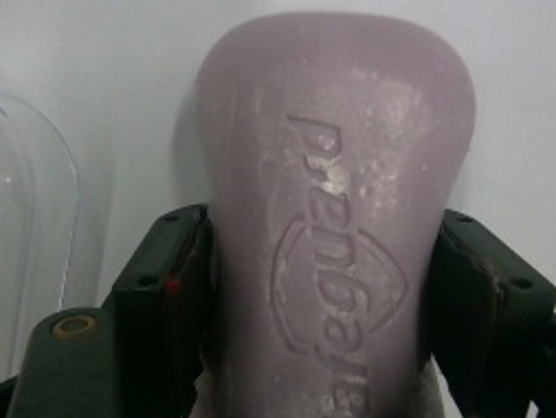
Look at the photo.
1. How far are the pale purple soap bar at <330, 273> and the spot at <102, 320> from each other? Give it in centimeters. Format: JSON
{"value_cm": 3.5}
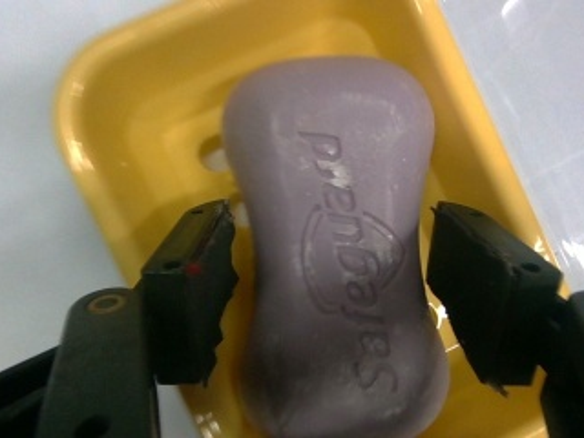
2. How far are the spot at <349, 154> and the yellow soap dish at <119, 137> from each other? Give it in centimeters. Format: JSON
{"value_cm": 5.8}
